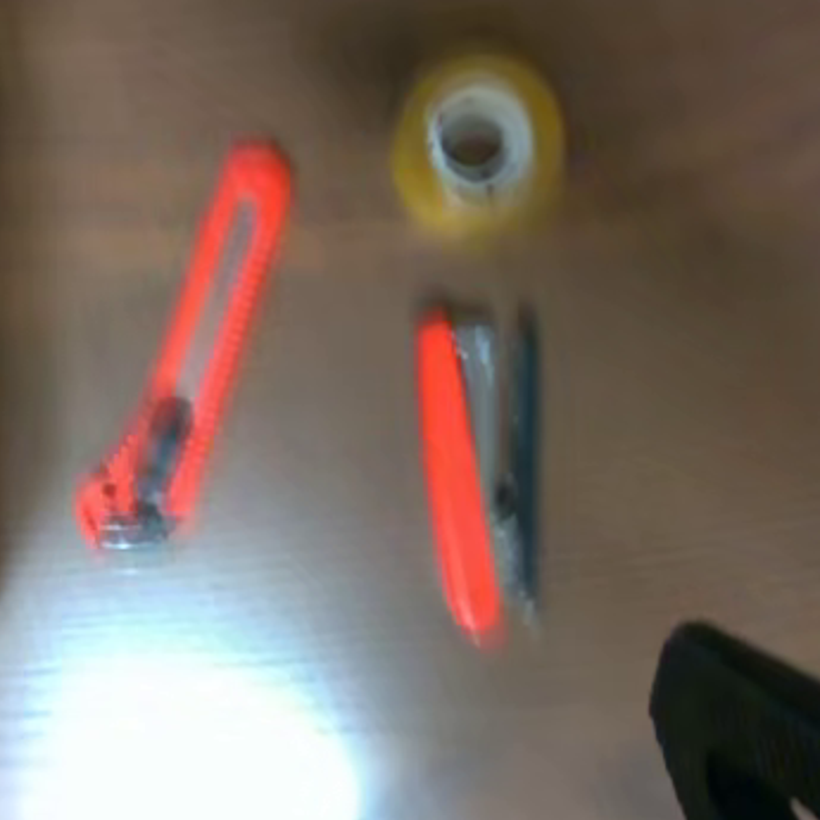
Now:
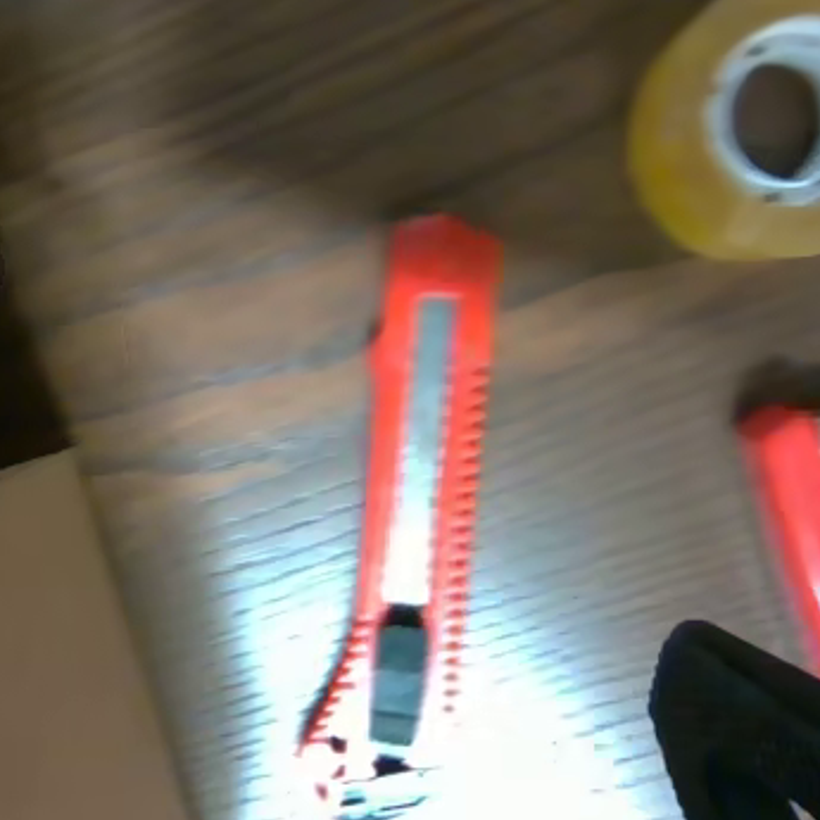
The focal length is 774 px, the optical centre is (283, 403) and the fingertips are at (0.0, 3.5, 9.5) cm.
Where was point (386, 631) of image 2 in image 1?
[162, 411]
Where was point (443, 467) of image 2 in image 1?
[228, 310]
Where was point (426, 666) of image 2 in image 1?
[185, 442]
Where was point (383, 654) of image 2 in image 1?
[156, 428]
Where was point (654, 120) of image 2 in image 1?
[405, 126]
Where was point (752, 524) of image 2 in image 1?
[414, 399]
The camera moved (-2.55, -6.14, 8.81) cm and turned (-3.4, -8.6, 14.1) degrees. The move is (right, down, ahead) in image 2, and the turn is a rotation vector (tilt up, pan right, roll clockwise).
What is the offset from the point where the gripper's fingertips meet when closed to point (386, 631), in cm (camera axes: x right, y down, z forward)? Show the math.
Match in image 1: (162, 411)
Lens distortion: small
With the camera's turn undone = (162, 411) rotated by (3.4, 8.6, -14.1) degrees = (278, 380)
Disparity in y = 380 - 631 = -251 px
Pixels from centre = 380 - 403 = -23 px
Depth = (focal length * move down - pixels from centre * move ahead) / disparity = (774 * (-6.14) - (-23) * 8.81) / (-251) = (-4752.36 - (-202.63)) / (-251) = -4549.73 / (-251) = 18.1 cm
Right of the camera = (x - centre x) * depth / focal length = (386 - 283) * 18.1 / 774 = 2.4 cm
Down from the camera = (y - centre y) * depth / focal length = (631 - 403) * 18.1 / 774 = 5.3 cm
Offset = (right, down, depth) - fingertips = (2.4, 5.3, 18.1) - (0.0, 3.5, 9.5) = (2.4, 1.8, 8.6) cm
Would the fingertips close on that exact spot? no
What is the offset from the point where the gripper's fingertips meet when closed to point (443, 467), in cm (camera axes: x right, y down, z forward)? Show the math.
Match in image 1: (228, 310)
Lens distortion: small
With the camera's turn undone = (228, 310) rotated by (3.4, 8.6, -14.1) degrees = (316, 266)
Disparity in y = 266 - 467 = -201 px
Pixels from centre = 266 - 403 = -137 px
Depth = (focal length * move down - pixels from centre * move ahead) / disparity = (774 * (-6.14) - (-137) * 8.81) / (-201) = (-4752.36 - (-1206.97)) / (-201) = -3545.39 / (-201) = 17.6 cm
Right of the camera = (x - centre x) * depth / focal length = (443 - 283) * 17.6 / 774 = 3.6 cm
Down from the camera = (y - centre y) * depth / focal length = (467 - 403) * 17.6 / 774 = 1.5 cm
Offset = (right, down, depth) - fingertips = (3.6, 1.5, 17.6) - (0.0, 3.5, 9.5) = (3.6, -2.0, 8.1) cm
Would the fingertips close on that exact spot? no
